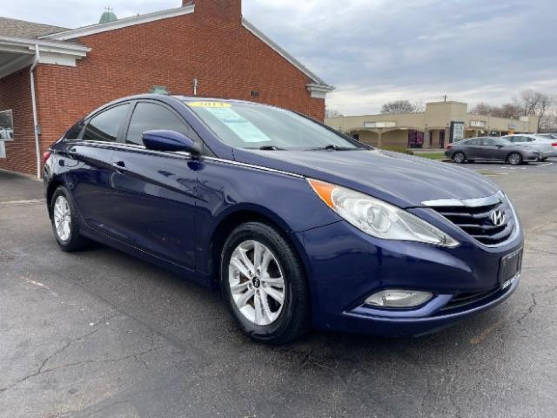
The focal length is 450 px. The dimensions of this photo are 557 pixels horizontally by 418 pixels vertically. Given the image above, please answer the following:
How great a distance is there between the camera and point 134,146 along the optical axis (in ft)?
12.3

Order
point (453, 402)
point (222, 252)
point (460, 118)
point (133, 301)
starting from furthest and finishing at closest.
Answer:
point (460, 118), point (133, 301), point (222, 252), point (453, 402)

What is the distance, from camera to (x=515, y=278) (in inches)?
111

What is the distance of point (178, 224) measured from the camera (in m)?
3.22

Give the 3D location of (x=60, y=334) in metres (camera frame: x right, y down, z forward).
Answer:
(-1.44, 0.83, 2.97)

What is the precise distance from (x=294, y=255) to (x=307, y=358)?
657mm

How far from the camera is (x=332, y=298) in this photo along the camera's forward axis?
7.85 feet

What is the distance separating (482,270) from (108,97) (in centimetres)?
1206

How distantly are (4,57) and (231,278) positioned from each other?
11807mm

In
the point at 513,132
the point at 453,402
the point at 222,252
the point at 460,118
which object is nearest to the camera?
the point at 453,402

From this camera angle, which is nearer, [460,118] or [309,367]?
[309,367]

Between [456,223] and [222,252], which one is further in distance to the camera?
[222,252]

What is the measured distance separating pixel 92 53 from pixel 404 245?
39.1ft

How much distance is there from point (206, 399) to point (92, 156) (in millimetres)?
2793

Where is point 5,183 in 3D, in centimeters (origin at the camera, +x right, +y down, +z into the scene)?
(-685, -64, 1129)

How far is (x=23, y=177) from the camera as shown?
12.5 meters

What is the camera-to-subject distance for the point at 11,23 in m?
13.6

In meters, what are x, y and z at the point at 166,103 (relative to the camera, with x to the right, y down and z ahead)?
(-0.90, -0.84, 3.61)

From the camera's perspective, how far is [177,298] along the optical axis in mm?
3605

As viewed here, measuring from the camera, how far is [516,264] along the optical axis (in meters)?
2.77

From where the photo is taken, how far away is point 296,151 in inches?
124

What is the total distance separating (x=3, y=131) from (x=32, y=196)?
20.3 ft

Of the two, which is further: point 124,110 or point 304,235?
point 124,110
